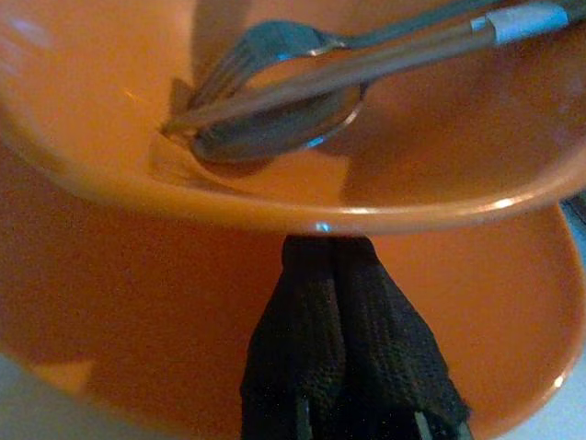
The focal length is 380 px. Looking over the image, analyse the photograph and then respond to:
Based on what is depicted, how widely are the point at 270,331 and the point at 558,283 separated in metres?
0.124

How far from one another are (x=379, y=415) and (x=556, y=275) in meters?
0.120

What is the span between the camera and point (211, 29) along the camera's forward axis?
0.440ft

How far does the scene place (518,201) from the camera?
0.065m

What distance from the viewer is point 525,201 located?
6.5cm

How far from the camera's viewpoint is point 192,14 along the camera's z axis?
5.21 inches

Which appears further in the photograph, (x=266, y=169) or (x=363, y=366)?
(x=266, y=169)

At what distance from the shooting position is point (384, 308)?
0.207 feet

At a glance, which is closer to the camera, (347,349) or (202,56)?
(347,349)

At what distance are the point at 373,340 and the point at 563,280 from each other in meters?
0.116

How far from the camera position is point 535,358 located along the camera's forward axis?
113 millimetres

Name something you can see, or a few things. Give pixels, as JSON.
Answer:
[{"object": "white band", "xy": [523, 19]}, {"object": "spoon", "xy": [275, 132]}, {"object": "fork", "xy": [275, 41]}]

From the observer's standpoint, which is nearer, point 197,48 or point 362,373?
point 362,373

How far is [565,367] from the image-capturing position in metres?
0.108

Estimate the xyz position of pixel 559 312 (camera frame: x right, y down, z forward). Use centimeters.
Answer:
(9.2, 3.2, 12.6)

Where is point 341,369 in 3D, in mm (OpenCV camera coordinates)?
(8, 23, 58)

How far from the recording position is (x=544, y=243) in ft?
0.474

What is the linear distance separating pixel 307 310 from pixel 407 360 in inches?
0.68
